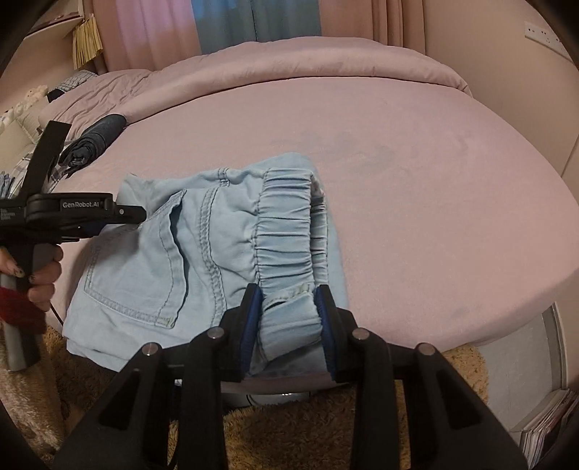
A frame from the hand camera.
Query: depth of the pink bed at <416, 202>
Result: Roughly 18.1 centimeters.
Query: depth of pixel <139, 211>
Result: Roughly 17.6 centimeters.
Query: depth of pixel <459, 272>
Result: Roughly 13.4 centimeters.
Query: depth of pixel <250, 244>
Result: Roughly 13.3 centimeters.
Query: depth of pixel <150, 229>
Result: Roughly 17.3 centimeters.
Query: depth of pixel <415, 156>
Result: Roughly 22.3 centimeters.
